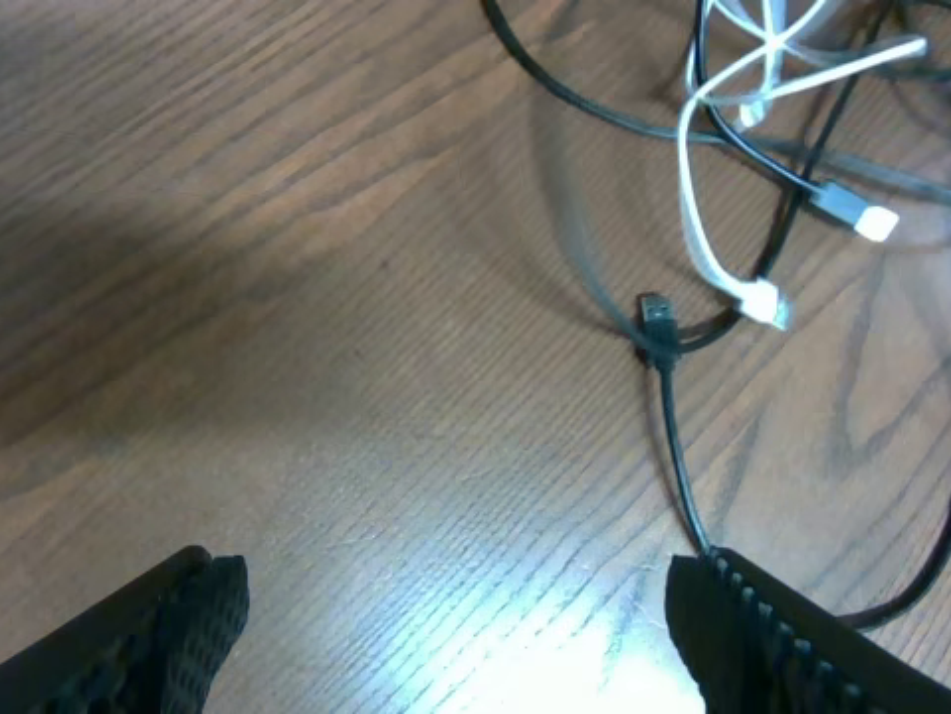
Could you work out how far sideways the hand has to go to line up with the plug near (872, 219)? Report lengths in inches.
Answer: 8.2 inches right.
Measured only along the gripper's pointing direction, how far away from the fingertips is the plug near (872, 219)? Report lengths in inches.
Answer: About 9.8 inches.
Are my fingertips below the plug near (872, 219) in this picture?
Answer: Yes.
